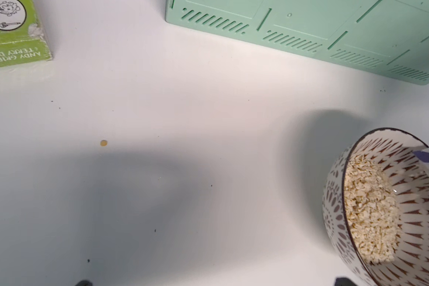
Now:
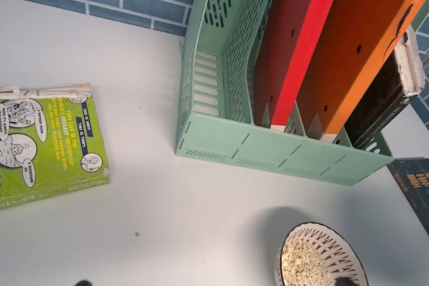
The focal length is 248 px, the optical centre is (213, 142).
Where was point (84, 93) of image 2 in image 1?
out of view
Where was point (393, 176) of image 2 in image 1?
out of view
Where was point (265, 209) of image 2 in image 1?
[305, 110]
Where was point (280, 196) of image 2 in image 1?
[327, 93]
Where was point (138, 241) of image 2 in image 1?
[107, 151]
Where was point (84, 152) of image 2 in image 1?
out of view
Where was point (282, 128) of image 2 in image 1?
out of view
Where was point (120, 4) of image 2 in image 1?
out of view
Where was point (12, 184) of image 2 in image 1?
out of view
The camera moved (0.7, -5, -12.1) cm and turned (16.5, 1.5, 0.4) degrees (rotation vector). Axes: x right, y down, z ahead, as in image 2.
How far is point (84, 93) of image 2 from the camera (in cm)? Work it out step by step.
In image 1: out of view, so can't triangulate
Depth by eye ≈ 31.6 cm
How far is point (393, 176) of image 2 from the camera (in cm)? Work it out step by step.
In image 1: out of view, so can't triangulate
Depth by eye ≈ 49.8 cm
